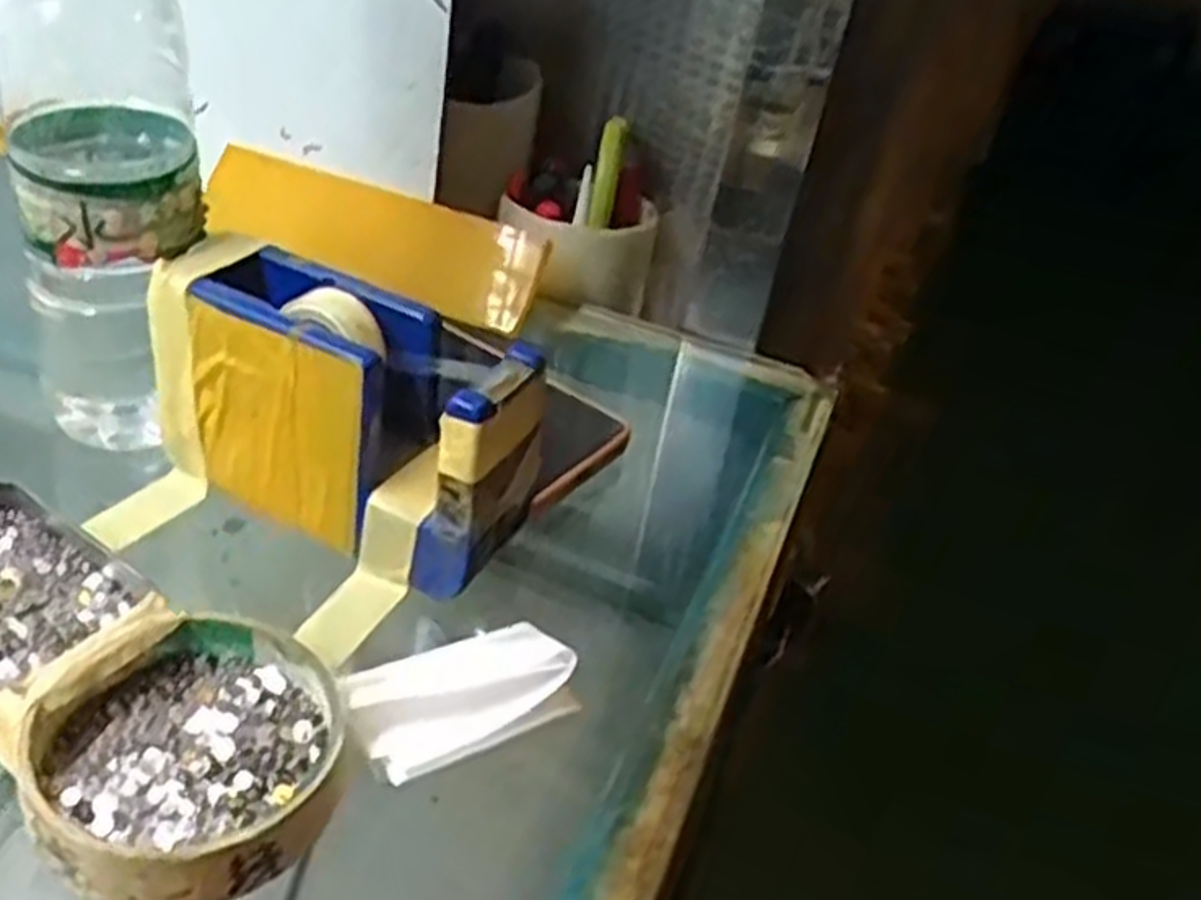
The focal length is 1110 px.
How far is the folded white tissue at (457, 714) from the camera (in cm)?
32.6
